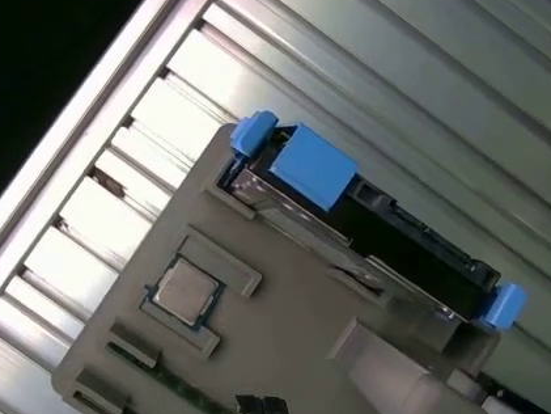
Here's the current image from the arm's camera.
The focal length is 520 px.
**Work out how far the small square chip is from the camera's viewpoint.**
About 32.0 centimeters.

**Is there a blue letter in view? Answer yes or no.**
no

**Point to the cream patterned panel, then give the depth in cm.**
I can't spot any cream patterned panel.

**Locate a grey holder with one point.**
(x=257, y=336)

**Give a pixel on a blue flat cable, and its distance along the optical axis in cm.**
I don't see the blue flat cable anywhere in the frame.

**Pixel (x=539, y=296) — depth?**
The depth is 36.6 centimeters.

